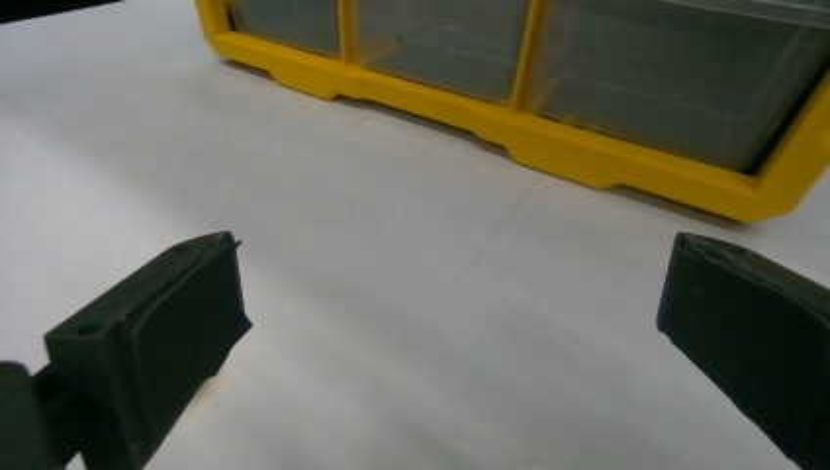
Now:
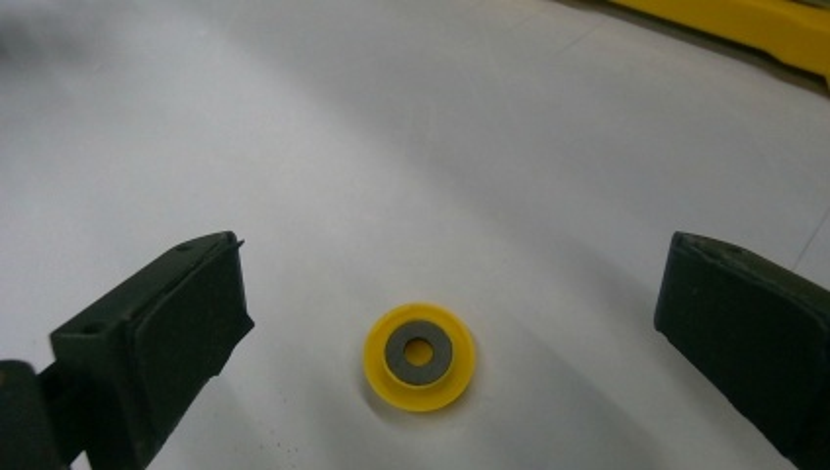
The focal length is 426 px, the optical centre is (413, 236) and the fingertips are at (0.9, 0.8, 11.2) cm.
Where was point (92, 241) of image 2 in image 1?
out of view
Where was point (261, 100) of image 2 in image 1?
[66, 185]
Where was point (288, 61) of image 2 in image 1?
[100, 153]
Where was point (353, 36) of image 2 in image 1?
[164, 132]
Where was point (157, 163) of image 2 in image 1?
out of view
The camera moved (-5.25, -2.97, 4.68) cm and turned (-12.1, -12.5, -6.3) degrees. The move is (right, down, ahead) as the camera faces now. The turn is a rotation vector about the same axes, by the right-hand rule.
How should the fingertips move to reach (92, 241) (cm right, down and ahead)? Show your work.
Match in image 1: out of view, so can't triangulate
Depth by eye ~ 14.6 cm
Right of the camera = (x - centre x) * depth / focal length = (92 - 413) * 14.6 / 426 = -11.0 cm
Down from the camera = (y - centre y) * depth / focal length = (241 - 236) * 14.6 / 426 = 0.2 cm
From the fingertips = (right, down, depth) - fingertips = (-11.0, 0.2, 14.6) - (0.9, 0.8, 11.2) = (-11.9, -0.6, 3.4) cm
Would the fingertips close on that exact spot? no
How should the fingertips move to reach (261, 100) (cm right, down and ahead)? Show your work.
Match in image 1: (66, 185)
Lens distortion: small
Corrected for the turn = (66, 185) rotated by (12.1, 12.5, 6.3) degrees = (197, 73)
Disparity in x = 197 - 261 = -64 px
Pixels from centre = 197 - 413 = -216 px
Depth = (focal length * move right - pixels from centre * move ahead) / disparity = (426 * (-5.25) - (-216) * 4.68) / (-64) = (-2236.5 - (-1010.88)) / (-64) = -1225.62 / (-64) = 19.2 cm
Right of the camera = (x - centre x) * depth / focal length = (261 - 413) * 19.2 / 426 = -6.9 cm
Down from the camera = (y - centre y) * depth / focal length = (100 - 236) * 19.2 / 426 = -6.1 cm
From the fingertips = (right, down, depth) - fingertips = (-6.9, -6.1, 19.2) - (0.9, 0.8, 11.2) = (-7.8, -6.9, 8.0) cm
Would the fingertips close on that exact spot? no
